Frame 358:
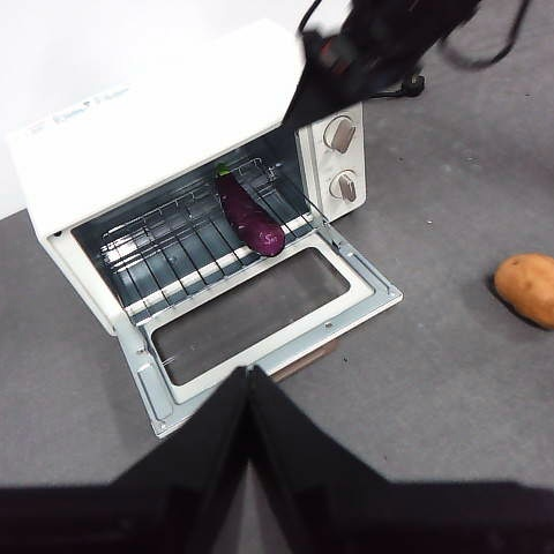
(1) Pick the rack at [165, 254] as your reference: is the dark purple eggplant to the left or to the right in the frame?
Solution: Right.
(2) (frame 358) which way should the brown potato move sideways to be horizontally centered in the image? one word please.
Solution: Left.
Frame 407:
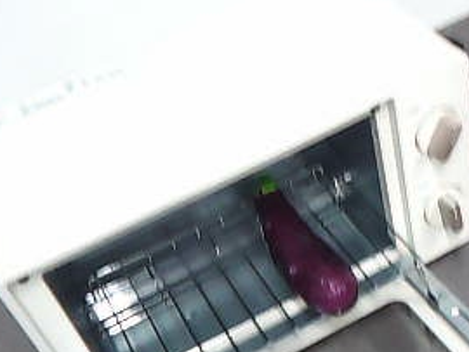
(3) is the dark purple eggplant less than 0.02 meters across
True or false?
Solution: False.
